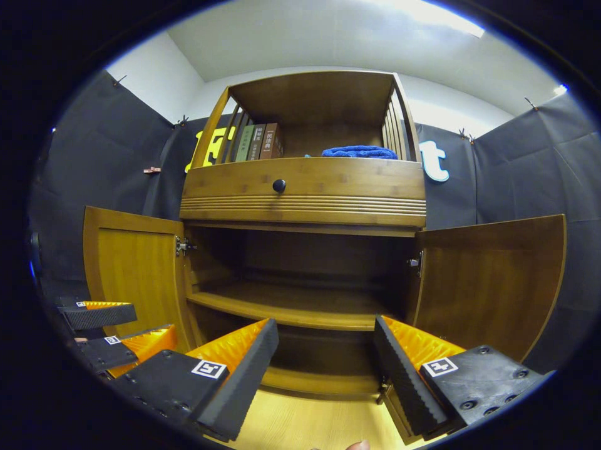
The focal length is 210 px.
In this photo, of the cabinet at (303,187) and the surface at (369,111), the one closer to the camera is the cabinet at (303,187).
